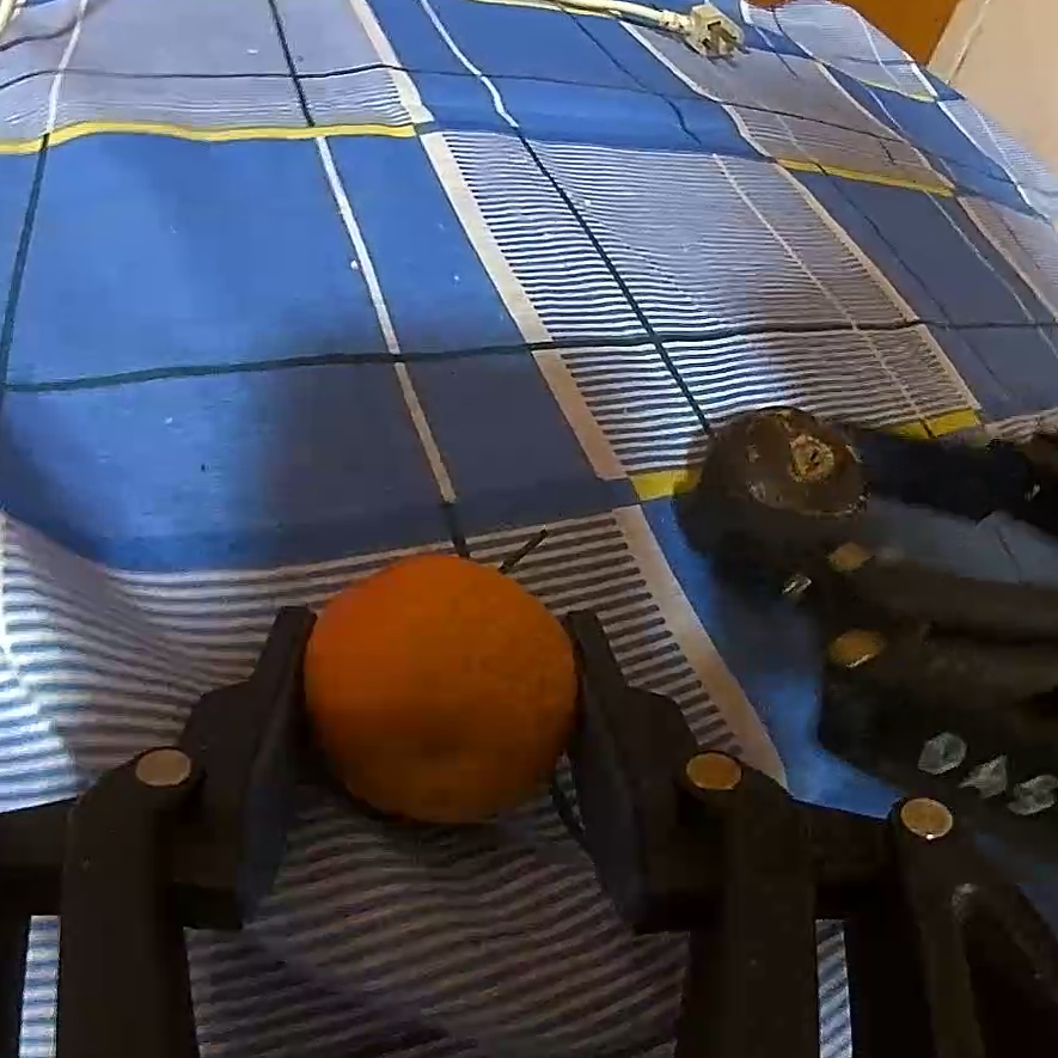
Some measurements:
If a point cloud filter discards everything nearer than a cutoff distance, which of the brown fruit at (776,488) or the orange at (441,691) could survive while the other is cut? the brown fruit
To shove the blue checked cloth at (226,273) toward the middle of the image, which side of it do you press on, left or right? left
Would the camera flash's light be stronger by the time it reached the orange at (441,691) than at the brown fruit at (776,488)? yes
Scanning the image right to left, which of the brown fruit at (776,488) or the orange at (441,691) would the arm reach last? the orange
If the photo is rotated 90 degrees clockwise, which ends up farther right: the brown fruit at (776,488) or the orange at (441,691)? the brown fruit
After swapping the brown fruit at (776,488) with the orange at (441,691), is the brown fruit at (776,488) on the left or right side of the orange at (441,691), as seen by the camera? left
